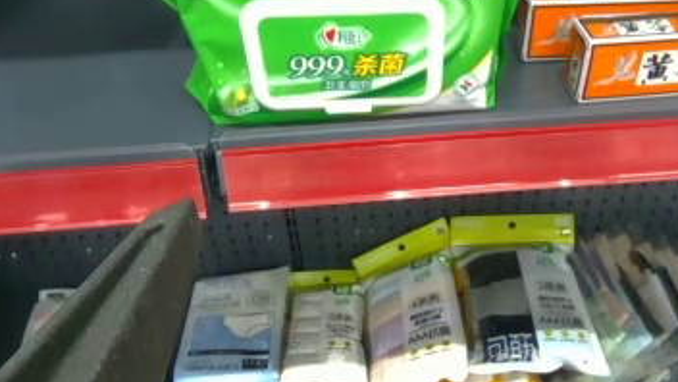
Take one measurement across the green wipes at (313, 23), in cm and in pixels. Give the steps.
Real span ≈ 18.4 cm
Opposite edges: (187, 33), (510, 10)
Span in the image = √((510 − 187)² + (33 − 10)²) = 324 px
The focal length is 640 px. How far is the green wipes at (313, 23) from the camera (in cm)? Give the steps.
Distance from the camera = focal length × real span ÷ span in the image = 640 × 18.4 ÷ 324 = 36.3 cm
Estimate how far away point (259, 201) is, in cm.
40.4
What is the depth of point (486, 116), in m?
0.403
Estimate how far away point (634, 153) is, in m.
0.410
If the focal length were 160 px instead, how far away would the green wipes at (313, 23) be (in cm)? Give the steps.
Distance from the camera = focal length × real span ÷ span in the image = 160 × 18.4 ÷ 324 = 9.1 cm
